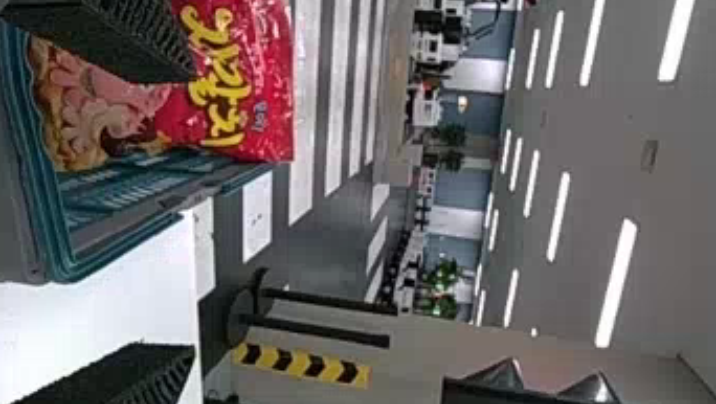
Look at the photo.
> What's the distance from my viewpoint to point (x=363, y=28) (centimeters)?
494.5cm.
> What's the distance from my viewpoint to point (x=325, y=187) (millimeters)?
4195mm.
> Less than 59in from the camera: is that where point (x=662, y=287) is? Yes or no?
No.
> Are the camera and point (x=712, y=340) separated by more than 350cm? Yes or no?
No.
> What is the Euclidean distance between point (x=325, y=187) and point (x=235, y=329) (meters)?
1.900m.
